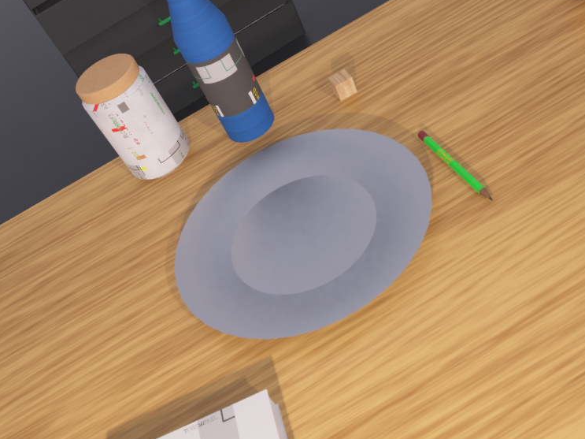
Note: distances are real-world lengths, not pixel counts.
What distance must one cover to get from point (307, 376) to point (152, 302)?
200 mm

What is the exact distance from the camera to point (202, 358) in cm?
59.7

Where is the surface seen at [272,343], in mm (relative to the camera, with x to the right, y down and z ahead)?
(-18, 106, 580)

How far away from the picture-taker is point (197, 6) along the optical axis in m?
0.685

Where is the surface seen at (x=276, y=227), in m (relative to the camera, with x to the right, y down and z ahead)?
(-0.016, 0.008, 0.669)

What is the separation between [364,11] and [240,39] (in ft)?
1.437

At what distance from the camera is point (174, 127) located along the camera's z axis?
2.586 ft

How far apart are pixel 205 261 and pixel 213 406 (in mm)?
155

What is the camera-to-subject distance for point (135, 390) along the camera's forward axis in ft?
1.971

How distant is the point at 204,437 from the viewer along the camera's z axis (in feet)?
1.682

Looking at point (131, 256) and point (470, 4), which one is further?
point (470, 4)

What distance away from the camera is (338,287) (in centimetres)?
58.3

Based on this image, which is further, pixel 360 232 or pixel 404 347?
pixel 360 232

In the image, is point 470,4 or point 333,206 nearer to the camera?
point 333,206

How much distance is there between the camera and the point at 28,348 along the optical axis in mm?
689

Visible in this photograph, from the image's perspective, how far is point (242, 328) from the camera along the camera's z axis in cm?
58.2

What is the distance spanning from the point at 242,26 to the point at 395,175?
67.43 inches
